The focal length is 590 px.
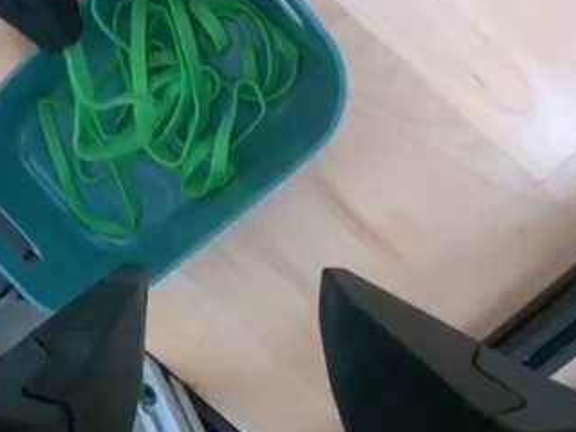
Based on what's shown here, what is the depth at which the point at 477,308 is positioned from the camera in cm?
28.4

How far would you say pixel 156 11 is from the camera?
235 millimetres

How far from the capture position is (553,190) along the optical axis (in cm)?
27.0

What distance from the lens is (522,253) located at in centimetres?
27.7

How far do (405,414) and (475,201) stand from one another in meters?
0.20

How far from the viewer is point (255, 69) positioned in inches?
9.93

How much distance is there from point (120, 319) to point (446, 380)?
4.1 cm

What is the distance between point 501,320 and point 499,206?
0.05 m

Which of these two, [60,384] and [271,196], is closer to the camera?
[60,384]

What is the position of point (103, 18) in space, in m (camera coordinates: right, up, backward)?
(-0.075, 0.081, -0.227)

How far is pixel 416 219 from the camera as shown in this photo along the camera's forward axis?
10.80 inches

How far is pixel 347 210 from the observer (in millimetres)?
274

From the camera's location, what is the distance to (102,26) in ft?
0.74

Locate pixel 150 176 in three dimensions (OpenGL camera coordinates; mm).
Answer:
(-64, 18, -265)

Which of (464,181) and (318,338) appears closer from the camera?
(464,181)

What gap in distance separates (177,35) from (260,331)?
0.479 feet

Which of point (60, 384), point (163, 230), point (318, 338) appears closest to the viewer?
point (60, 384)

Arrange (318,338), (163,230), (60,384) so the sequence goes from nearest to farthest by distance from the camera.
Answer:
(60,384), (163,230), (318,338)

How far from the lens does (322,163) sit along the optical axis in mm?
268

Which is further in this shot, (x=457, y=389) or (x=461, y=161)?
(x=461, y=161)

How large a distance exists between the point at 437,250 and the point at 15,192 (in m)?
0.19

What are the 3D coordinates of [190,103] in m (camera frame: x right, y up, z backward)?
(-0.041, 0.047, -0.243)

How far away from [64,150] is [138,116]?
0.170ft
